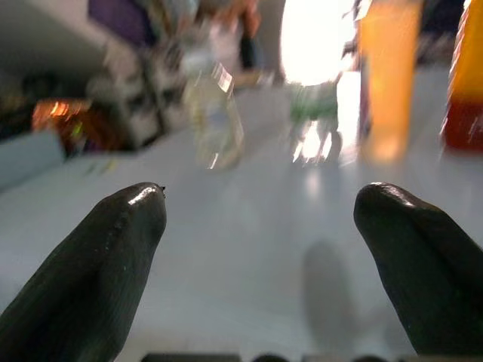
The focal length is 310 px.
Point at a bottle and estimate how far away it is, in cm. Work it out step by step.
Location: (210, 105)
Opposite edges: (204, 65), (223, 167)
Size in the image = sqrt((223 - 204)**2 + (167 - 65)**2) = 104 px
True size ~ 11.9 cm
Depth = focal length * true size / size in the image = 310 * 11.9 / 104 = 35.5 cm
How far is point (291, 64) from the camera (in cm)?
31.5
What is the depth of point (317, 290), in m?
0.192
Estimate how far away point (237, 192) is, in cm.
32.6
